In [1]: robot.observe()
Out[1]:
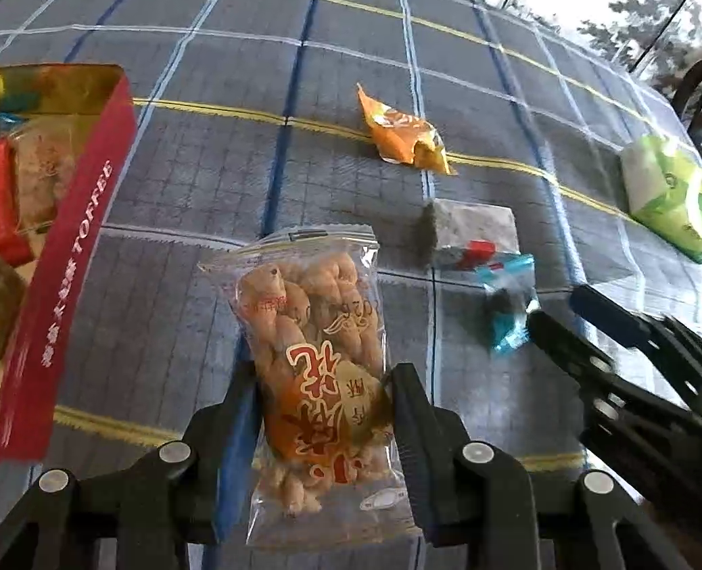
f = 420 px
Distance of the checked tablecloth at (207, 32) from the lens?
30.7cm
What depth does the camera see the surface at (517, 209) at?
29.1cm
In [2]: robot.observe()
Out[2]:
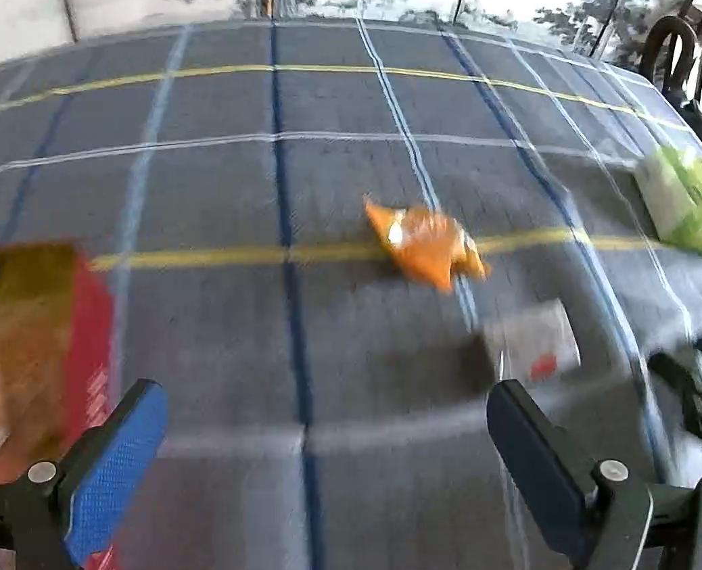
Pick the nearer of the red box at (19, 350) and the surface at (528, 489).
the surface at (528, 489)
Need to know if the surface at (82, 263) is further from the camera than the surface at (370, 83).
no
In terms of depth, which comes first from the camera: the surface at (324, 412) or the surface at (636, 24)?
the surface at (324, 412)
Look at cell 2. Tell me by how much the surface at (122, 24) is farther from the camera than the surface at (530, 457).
63.9cm
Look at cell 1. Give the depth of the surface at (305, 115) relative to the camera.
28.2cm
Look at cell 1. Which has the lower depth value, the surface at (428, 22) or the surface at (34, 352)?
the surface at (34, 352)
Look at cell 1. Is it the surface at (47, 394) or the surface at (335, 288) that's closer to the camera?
the surface at (335, 288)
